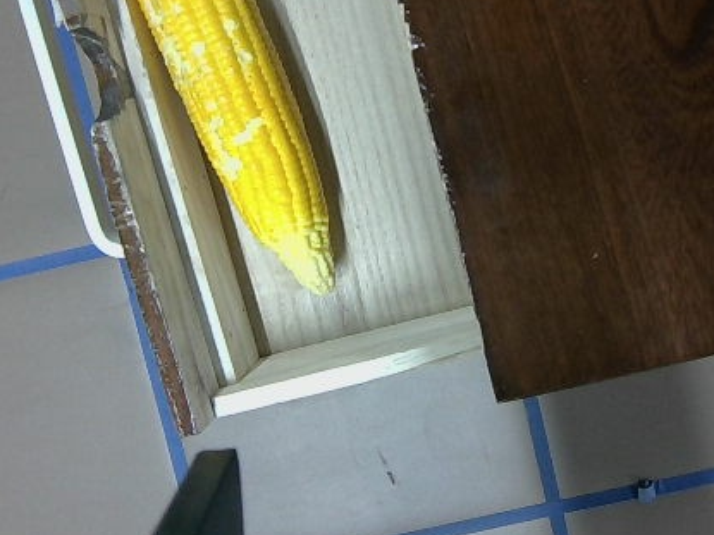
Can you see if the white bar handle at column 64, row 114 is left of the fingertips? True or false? true
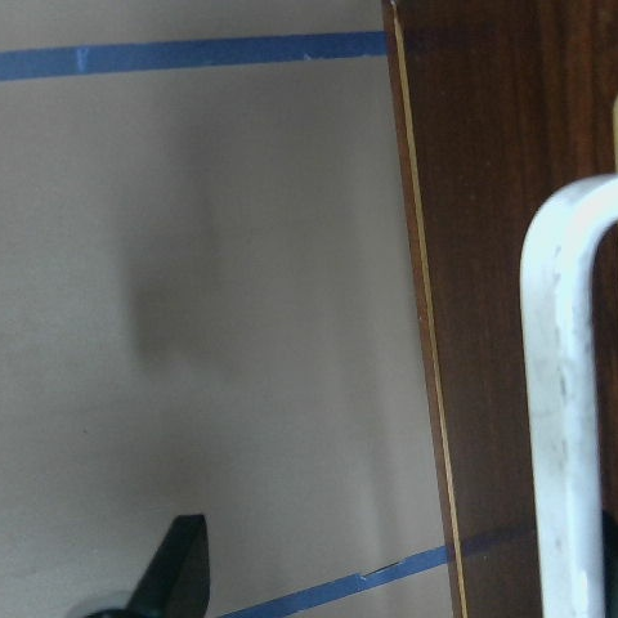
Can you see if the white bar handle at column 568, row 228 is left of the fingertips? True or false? false
